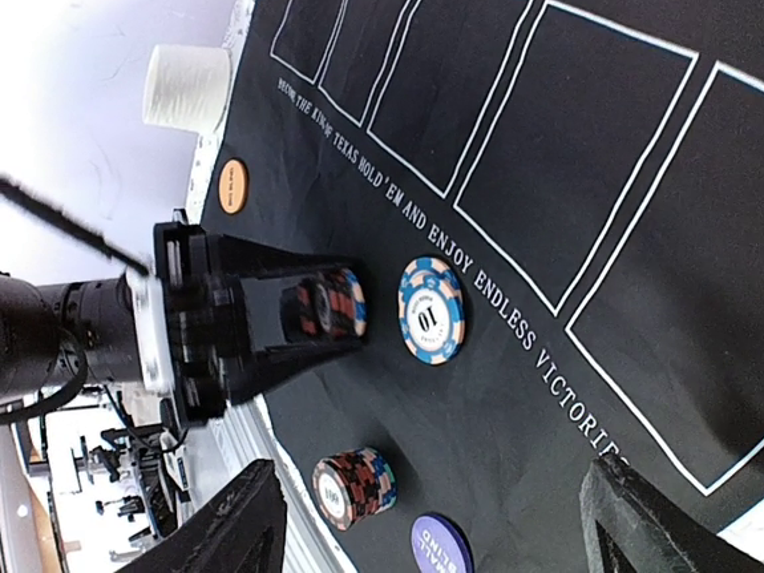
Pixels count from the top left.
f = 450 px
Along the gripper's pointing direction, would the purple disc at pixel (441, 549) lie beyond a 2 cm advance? yes
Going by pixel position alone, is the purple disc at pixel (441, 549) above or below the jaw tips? below
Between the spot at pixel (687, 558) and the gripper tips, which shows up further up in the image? the gripper tips
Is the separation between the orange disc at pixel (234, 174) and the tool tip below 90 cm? yes
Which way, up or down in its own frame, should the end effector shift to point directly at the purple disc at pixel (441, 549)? down
